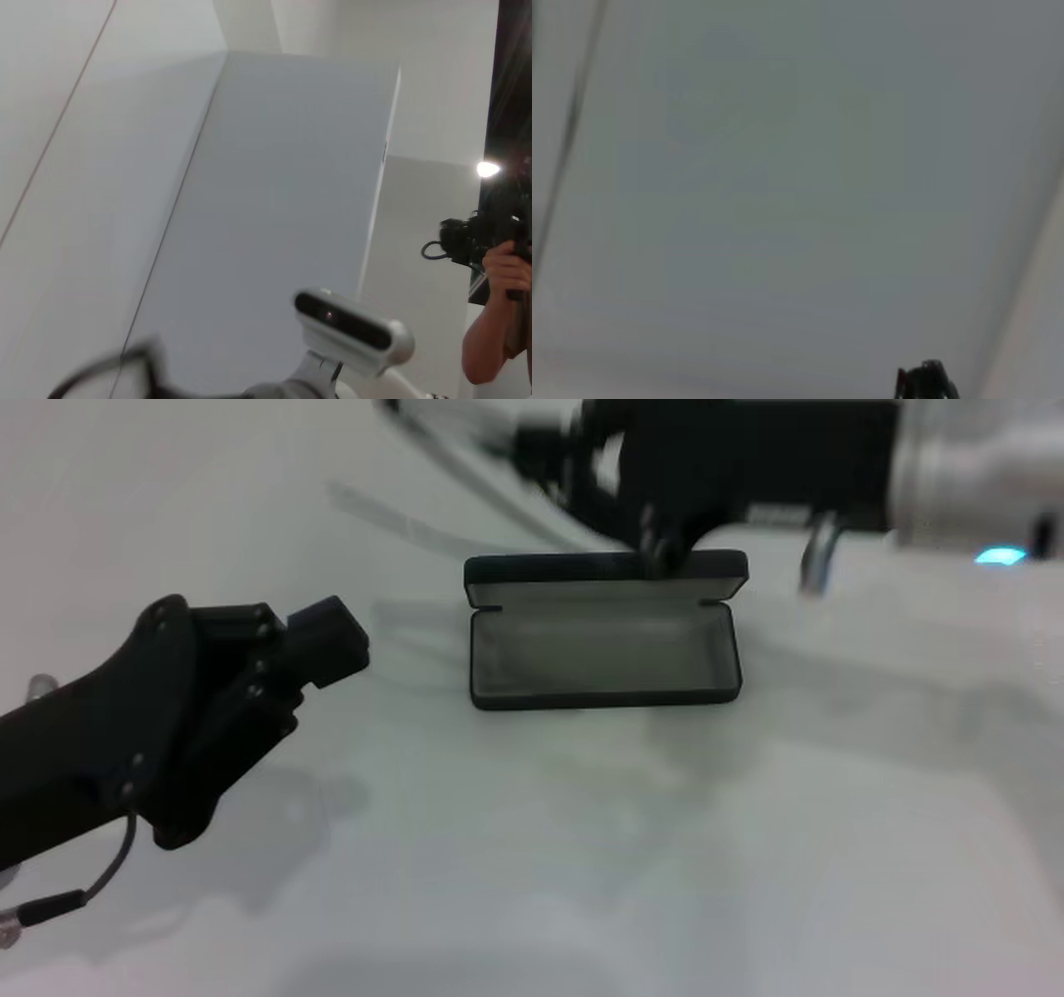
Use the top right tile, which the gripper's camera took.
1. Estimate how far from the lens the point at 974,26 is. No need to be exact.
622 mm
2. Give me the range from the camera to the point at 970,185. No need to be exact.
659 mm
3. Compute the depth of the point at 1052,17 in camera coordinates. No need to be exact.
623 mm
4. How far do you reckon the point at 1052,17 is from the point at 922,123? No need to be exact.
106 mm
